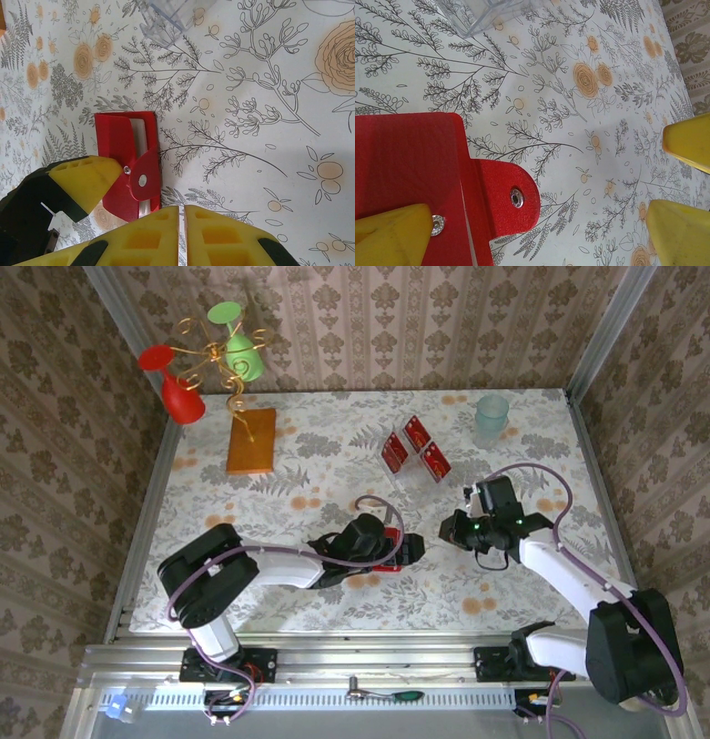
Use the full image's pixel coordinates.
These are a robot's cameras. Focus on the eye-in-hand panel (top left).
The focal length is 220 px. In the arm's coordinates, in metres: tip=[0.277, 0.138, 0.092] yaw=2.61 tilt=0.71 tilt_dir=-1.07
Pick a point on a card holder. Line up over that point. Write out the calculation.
Card holder: at (112, 144)
Going straight down, the gripper lands at: (246, 172)
Offset right in the image ≈ -0.123 m
Offset up in the image ≈ 0.014 m
Image right, in the arm's axes = (cos(yaw), sin(yaw)) = (cos(2.61), sin(2.61)) = (-0.862, 0.507)
Image up, in the arm's axes = (-sin(yaw), cos(yaw)) = (-0.507, -0.862)
Move = offset right × image right + offset up × image up = -0.123 × (-0.862, 0.507) + 0.014 × (-0.507, -0.862) = (0.099, -0.074) m
Goal = tip + move = (0.277, 0.138) + (0.099, -0.074) = (0.376, 0.064) m
Distance to move = √(0.099² + (-0.074)²) = 0.124 m
Lined up before moving (within 0.02 m)? 0.124 ≥ 0.02, so no
